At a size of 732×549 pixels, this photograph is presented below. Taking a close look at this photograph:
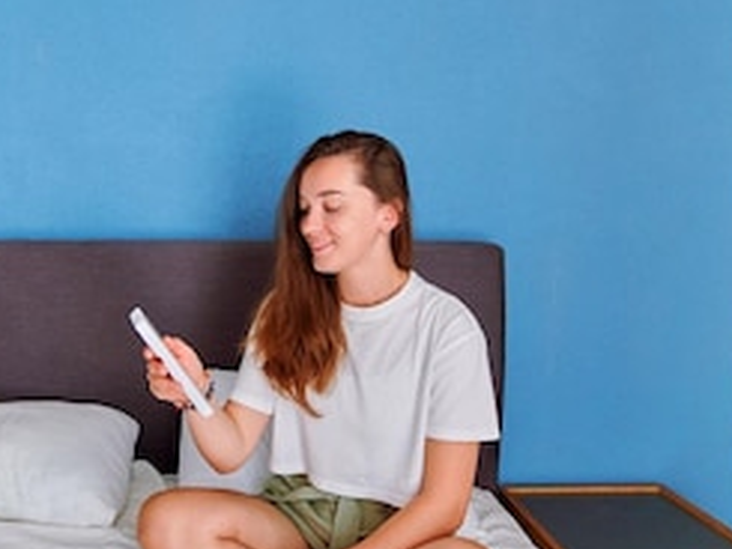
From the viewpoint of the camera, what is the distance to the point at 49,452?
2.25m

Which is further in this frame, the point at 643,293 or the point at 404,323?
the point at 643,293

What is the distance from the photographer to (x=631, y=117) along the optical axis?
9.36ft

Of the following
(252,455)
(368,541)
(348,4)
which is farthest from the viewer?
(348,4)

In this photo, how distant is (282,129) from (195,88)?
230 mm

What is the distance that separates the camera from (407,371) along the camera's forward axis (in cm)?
206

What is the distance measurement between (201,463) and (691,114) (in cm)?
145

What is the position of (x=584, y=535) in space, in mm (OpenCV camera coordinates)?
(443, 543, 2549)

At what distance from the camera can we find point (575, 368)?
2.90 meters

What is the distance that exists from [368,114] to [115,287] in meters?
0.73

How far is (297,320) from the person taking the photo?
6.87 feet

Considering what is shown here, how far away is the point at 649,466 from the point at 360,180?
51.0 inches

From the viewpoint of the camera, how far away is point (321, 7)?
2.70 m

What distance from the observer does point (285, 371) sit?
6.76ft

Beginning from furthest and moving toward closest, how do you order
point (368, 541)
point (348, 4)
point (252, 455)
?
point (348, 4) → point (252, 455) → point (368, 541)

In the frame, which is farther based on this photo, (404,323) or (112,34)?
(112,34)

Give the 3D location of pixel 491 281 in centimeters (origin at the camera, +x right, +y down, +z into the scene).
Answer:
(28, 1, 273)

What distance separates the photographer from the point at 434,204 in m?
2.80

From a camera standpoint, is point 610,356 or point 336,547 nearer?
point 336,547

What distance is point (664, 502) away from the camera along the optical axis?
282 centimetres

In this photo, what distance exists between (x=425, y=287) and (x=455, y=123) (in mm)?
763

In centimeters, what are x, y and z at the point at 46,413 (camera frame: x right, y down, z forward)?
(-68, 30, 239)

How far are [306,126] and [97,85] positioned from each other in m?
0.51
